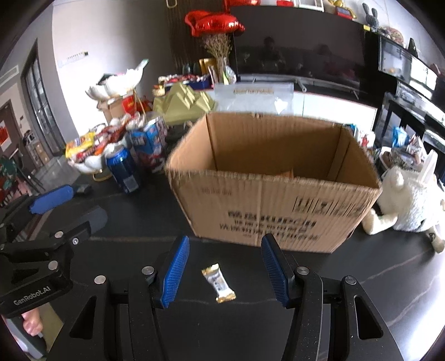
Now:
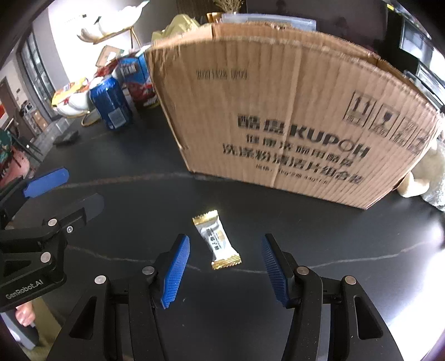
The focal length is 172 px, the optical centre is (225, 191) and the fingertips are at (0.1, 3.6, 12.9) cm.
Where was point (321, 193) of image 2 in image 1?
[291, 247]
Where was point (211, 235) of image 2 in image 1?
[215, 281]
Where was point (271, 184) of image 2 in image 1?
[255, 244]
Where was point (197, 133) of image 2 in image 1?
[202, 217]
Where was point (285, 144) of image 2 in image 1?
[259, 224]
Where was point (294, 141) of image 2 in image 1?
[264, 223]
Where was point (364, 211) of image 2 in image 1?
[330, 254]
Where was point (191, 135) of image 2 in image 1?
[198, 217]
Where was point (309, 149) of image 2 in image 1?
[274, 226]
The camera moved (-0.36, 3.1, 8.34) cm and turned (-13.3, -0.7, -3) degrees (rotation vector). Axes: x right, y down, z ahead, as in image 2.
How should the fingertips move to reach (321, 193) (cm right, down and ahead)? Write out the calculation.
In image 1: (291, 247)
Lens distortion: too large to triangulate
Estimated depth ≈ 16.1 cm
Right of the camera ≈ 10.2 cm
Down from the camera ≈ 0.3 cm
Offset = (right, down, depth) - fingertips = (10.2, 0.3, 16.1) - (0.1, 3.6, 12.9) = (10.1, -3.3, 3.2) cm
Would closing now pinch that exact spot? no
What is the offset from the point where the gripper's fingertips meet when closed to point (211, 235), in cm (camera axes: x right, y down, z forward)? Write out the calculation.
In image 1: (215, 281)
Lens distortion: too large to triangulate
Estimated depth ≈ 15.5 cm
Right of the camera = (x - centre x) × depth / focal length = (211 - 225) × 15.5 / 172 = -1.3 cm
Down from the camera = (y - centre y) × depth / focal length = (235 - 191) × 15.5 / 172 = 4.0 cm
Offset = (right, down, depth) - fingertips = (-1.3, 4.0, 15.5) - (0.1, 3.6, 12.9) = (-1.4, 0.4, 2.6) cm
Would closing now pinch that exact spot? no
